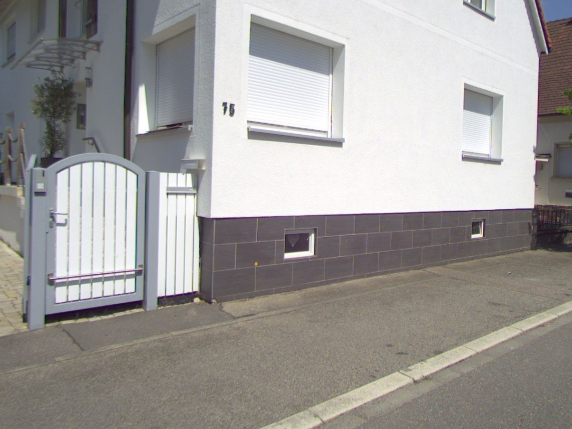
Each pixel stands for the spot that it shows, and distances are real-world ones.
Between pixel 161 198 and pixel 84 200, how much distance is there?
2.63ft

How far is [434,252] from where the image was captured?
8.31 meters

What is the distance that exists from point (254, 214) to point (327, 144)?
152 cm

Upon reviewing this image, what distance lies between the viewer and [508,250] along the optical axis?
33.3 ft

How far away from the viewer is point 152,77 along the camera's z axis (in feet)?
23.1

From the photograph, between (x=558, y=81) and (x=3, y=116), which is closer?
(x=3, y=116)

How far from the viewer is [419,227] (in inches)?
314

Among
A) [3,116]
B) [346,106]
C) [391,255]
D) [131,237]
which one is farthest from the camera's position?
[3,116]

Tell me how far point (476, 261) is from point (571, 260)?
90.2 inches

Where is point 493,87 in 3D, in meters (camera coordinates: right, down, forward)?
(4.27, -2.51, 9.36)

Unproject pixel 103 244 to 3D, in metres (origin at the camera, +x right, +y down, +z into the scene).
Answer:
(-1.89, 0.29, 5.01)

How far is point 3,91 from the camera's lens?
15.5 meters

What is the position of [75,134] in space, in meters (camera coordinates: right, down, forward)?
(-4.22, -1.55, 9.62)

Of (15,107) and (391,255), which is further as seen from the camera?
(15,107)

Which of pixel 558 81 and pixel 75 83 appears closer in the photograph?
pixel 75 83

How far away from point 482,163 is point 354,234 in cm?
391

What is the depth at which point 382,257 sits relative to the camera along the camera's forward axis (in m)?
7.40

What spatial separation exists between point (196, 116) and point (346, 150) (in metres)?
2.24

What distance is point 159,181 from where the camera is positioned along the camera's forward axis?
5253mm

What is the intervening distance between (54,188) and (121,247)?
0.91m

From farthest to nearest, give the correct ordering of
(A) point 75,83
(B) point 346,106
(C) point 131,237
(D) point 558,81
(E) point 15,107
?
(D) point 558,81 > (E) point 15,107 > (A) point 75,83 > (B) point 346,106 > (C) point 131,237

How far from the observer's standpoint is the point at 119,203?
16.7 ft

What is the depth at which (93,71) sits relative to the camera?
8506 millimetres
